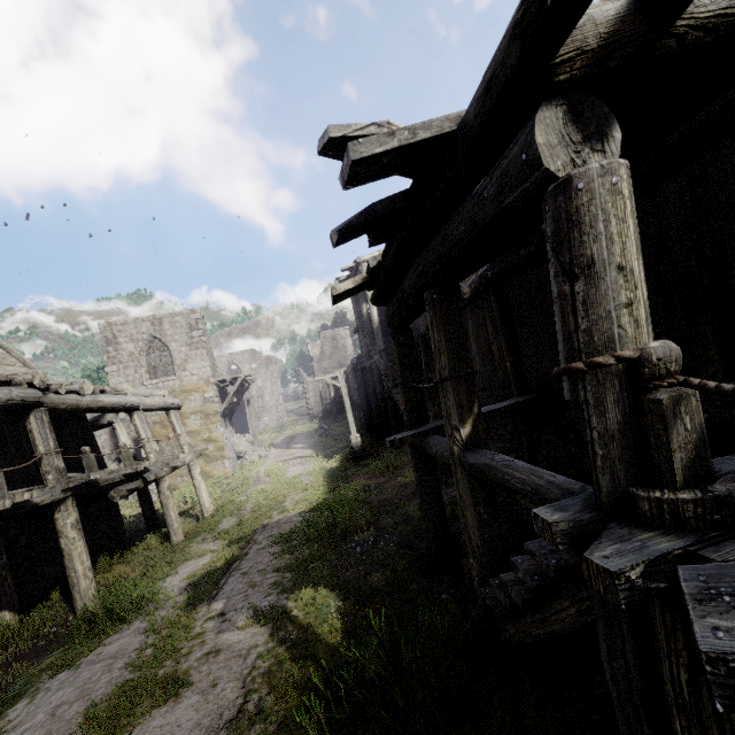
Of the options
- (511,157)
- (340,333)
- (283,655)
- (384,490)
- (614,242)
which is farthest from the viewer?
(340,333)

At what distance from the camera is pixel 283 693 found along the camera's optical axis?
12.4 ft

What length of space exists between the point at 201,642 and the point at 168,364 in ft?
90.8

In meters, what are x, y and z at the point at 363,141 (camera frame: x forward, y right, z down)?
(2.49, -0.03, -1.53)

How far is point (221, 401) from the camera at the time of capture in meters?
26.4

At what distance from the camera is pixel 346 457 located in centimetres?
2034

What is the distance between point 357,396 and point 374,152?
29191 mm

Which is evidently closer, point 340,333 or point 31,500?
point 31,500

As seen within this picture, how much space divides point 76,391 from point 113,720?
27.3ft

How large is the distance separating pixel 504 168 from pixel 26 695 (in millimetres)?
8593

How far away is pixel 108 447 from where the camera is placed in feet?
77.9

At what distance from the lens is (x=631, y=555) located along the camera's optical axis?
148 cm

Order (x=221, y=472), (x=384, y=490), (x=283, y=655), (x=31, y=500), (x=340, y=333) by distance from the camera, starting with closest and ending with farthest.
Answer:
(x=283, y=655), (x=31, y=500), (x=384, y=490), (x=221, y=472), (x=340, y=333)

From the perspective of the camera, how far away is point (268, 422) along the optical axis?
47812mm

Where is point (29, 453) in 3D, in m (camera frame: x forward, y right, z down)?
(10.46, -9.63, 2.44)

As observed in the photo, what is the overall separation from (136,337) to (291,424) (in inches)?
930

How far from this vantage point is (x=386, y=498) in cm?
1117

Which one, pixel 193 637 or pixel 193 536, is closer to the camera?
pixel 193 637

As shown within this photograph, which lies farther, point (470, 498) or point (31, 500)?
point (31, 500)

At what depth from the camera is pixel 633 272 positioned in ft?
6.12

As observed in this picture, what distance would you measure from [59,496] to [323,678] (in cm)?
723

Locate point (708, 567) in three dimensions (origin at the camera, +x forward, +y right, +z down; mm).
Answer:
(1295, 1200, 706)

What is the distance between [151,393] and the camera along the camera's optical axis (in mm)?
14719
